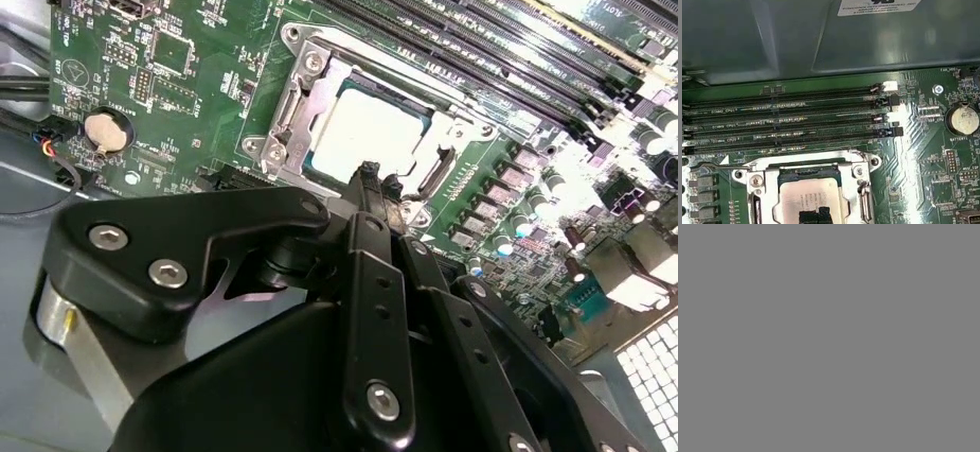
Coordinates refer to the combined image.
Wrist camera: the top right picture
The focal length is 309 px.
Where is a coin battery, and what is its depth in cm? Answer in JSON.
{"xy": [961, 119], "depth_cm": 21.3}
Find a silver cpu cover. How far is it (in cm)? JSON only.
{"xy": [800, 165], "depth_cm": 20.9}
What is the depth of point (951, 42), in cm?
17.2
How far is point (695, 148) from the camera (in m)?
0.21
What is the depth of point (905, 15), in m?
0.12
